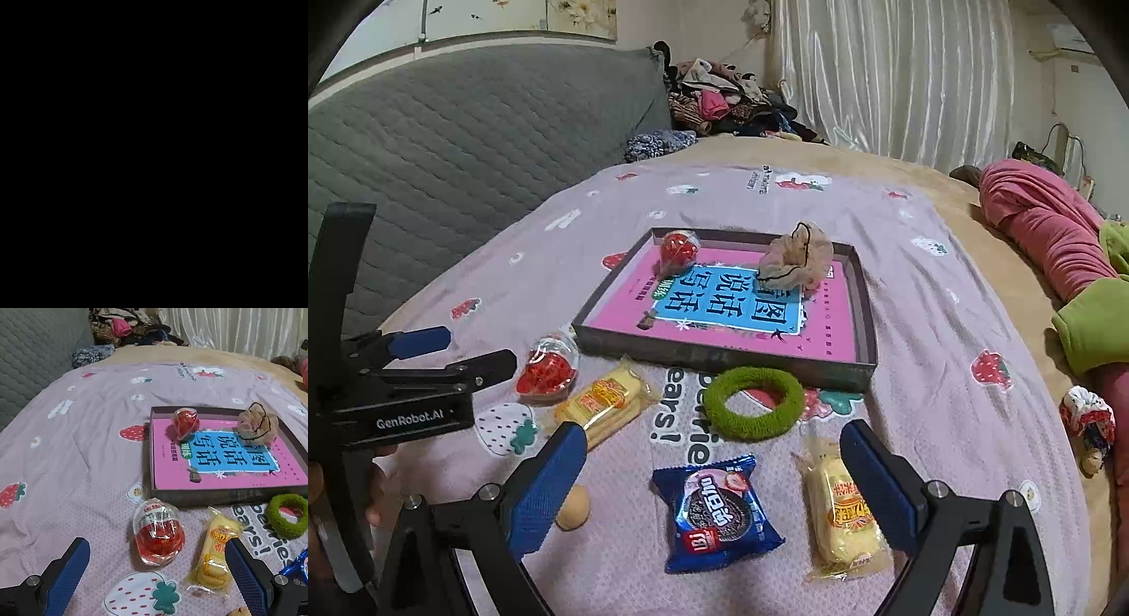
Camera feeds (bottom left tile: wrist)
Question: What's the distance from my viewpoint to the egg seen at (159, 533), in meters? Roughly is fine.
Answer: Approximately 0.19m

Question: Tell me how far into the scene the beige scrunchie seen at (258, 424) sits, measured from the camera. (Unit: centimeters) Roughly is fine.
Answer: Approximately 34cm

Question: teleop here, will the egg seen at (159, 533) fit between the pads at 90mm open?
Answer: Yes

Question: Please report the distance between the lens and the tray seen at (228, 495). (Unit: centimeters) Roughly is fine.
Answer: Approximately 25cm

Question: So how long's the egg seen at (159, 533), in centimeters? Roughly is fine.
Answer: Approximately 7cm

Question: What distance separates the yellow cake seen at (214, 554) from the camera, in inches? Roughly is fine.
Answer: Approximately 7in

